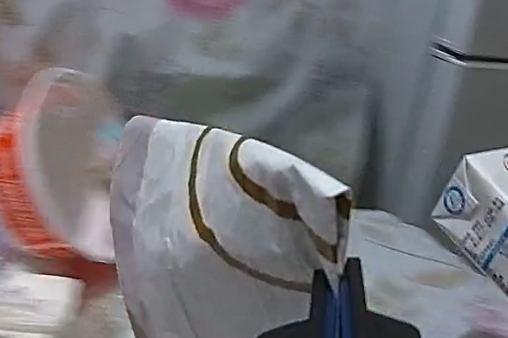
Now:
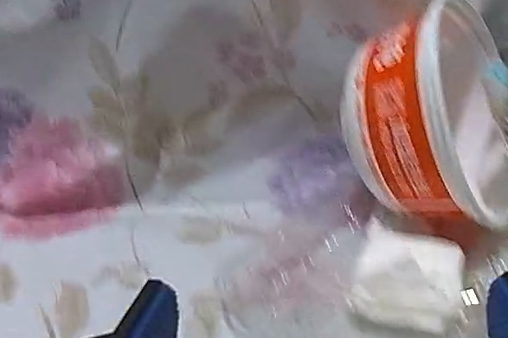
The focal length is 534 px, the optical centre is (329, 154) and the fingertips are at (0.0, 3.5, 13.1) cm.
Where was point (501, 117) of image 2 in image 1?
[105, 169]
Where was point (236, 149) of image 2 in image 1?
out of view
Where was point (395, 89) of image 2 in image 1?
[6, 155]
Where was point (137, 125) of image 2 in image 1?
out of view
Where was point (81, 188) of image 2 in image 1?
out of view
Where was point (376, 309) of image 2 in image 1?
out of view
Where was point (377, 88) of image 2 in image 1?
out of view
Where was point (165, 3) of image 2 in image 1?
out of view
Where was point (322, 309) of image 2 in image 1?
out of view
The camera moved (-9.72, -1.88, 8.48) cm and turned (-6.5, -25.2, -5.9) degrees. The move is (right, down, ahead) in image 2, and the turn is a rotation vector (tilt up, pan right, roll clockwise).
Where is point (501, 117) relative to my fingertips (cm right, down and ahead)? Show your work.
Same point in image 1: (105, 169)
Lens distortion: too large to triangulate
Estimated depth ≈ 32.9 cm
Right of the camera ≈ 11.0 cm
Down from the camera ≈ -2.4 cm
Offset = (right, down, depth) − fingertips = (11.0, -2.4, 32.9) − (0.0, 3.5, 13.1) = (11.0, -5.9, 19.8) cm
Between the fingers? no
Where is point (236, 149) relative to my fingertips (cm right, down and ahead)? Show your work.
Same point in image 1: out of view, so can't triangulate
Estimated depth ≈ 37.1 cm
Right of the camera = (x − centre x) × depth ÷ focal length = (236 − 329) × 37.1 ÷ 534 = -6.5 cm
Down from the camera = (y − centre y) × depth ÷ focal length = (149 − 154) × 37.1 ÷ 534 = -0.3 cm
Offset = (right, down, depth) − fingertips = (-6.5, -0.3, 37.1) − (0.0, 3.5, 13.1) = (-6.5, -3.8, 24.0) cm
Between the fingers? no
